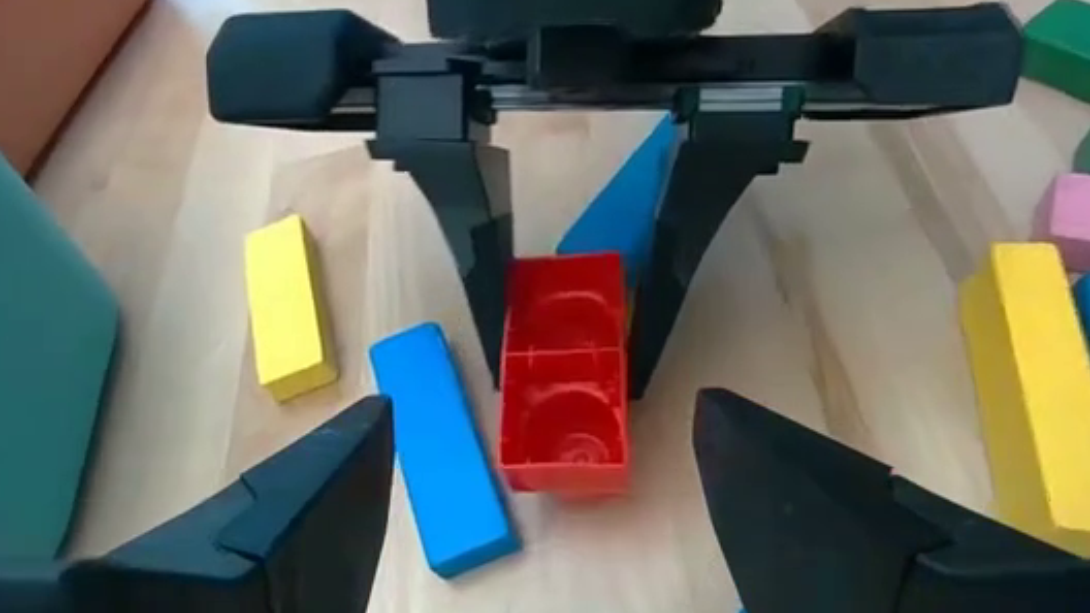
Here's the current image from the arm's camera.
If the yellow bar block seen at (1060, 486) were nudged slightly to the left from the camera's view, would the yellow bar block seen at (1060, 486) and the blue block seen at (463, 525) end up closer together or further apart? Answer: closer together
If a pan meant to centre the yellow bar block seen at (1060, 486) went the wrong way, which edge of the view would the yellow bar block seen at (1060, 486) drift toward, right or left? Answer: right
